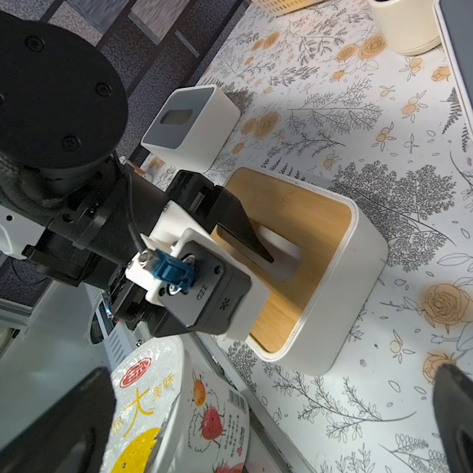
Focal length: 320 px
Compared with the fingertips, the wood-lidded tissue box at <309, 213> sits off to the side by 2.9 centimetres to the right.
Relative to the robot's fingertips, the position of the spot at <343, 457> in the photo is lower.
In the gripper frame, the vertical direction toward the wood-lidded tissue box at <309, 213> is down.
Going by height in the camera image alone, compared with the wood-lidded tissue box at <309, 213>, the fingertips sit lower.
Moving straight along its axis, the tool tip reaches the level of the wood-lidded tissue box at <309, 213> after 16.3 centimetres.
